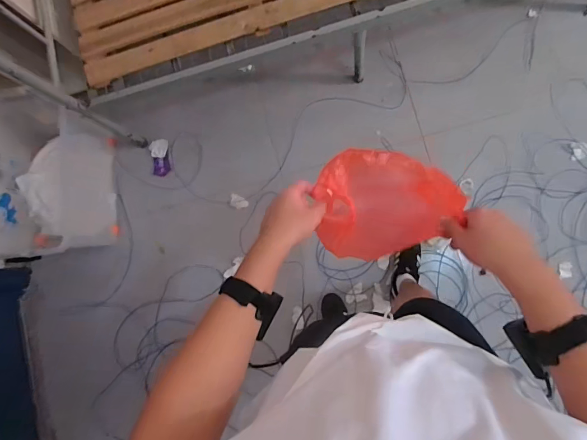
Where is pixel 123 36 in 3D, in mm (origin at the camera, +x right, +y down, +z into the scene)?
(-582, -634, 1329)

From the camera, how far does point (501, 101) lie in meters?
1.60

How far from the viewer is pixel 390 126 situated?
5.223 feet

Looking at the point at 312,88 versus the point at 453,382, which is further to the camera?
the point at 312,88

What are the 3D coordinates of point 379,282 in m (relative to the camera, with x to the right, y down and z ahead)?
(0.357, 0.260, 1.534)

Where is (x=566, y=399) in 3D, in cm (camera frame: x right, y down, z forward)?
(30.5, 20.0, 40.3)

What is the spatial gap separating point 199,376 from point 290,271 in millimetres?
1141

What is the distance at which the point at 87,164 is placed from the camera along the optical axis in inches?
68.52

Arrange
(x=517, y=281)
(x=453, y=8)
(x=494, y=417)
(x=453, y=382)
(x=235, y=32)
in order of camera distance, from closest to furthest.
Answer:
(x=494, y=417)
(x=453, y=382)
(x=517, y=281)
(x=235, y=32)
(x=453, y=8)

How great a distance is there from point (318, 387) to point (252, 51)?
48.50 inches

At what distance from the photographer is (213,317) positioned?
0.46m

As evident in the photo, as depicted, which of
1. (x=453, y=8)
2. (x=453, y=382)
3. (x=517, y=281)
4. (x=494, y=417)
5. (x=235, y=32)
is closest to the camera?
(x=494, y=417)

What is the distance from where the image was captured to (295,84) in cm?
166.3

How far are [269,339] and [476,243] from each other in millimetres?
1212

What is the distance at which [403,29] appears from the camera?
5.184ft

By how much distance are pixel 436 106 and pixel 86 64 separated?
4.467ft

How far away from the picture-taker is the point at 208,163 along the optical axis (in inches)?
67.06

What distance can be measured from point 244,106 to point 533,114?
1266mm

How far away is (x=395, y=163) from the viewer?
59.7cm

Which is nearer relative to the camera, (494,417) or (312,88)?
(494,417)

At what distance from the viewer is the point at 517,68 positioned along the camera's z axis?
1.56 meters

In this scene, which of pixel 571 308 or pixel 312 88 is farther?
pixel 312 88

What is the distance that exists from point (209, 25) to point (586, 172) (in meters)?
1.53
